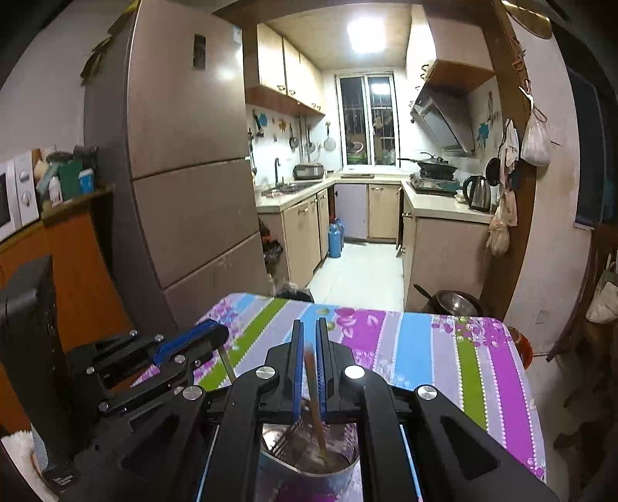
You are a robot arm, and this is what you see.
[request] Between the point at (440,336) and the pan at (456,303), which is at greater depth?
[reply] The pan at (456,303)
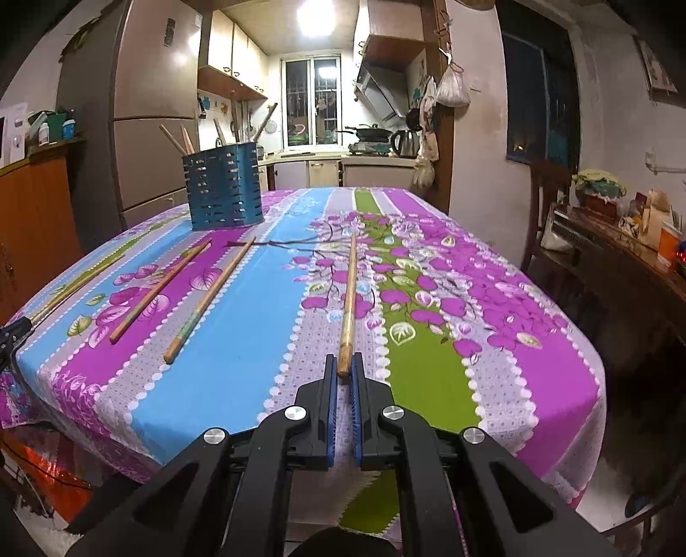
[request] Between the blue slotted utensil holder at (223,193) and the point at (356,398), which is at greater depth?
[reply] The blue slotted utensil holder at (223,193)
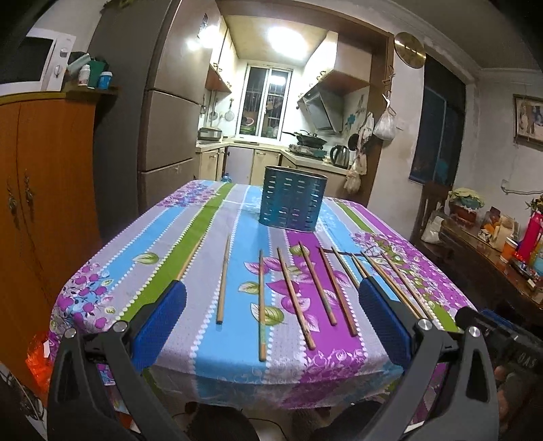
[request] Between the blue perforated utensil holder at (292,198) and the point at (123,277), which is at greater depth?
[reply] The blue perforated utensil holder at (292,198)
